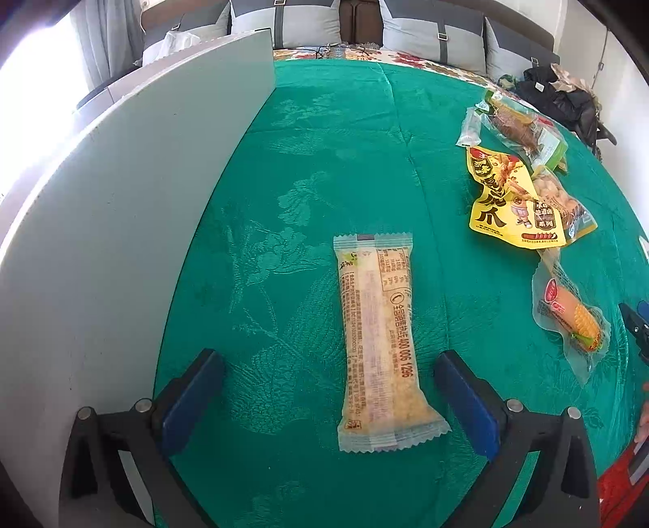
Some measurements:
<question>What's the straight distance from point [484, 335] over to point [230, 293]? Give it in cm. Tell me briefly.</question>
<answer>Best guess: 14.3 cm.</answer>
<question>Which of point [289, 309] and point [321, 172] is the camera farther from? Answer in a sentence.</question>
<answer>Point [321, 172] is the more distant one.</answer>
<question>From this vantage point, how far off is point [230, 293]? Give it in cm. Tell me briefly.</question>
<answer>Approximately 12.9 cm.</answer>
